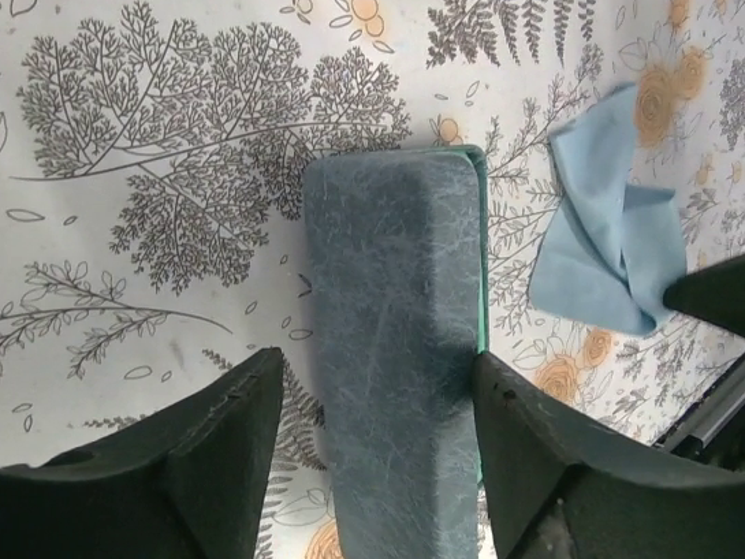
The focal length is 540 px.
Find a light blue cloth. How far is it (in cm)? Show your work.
Pixel: (611, 257)
Endpoints: (601, 325), (633, 86)
Span in the image = sqrt((633 - 601)^2 + (325 - 86)^2) = 241 px
True span ≈ 13.3 cm
Depth = focal length * true span / span in the image = 540 * 13.3 / 241 = 29.8 cm
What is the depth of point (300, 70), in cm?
18.7
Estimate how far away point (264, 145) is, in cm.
18.6
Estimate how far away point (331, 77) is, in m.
0.194
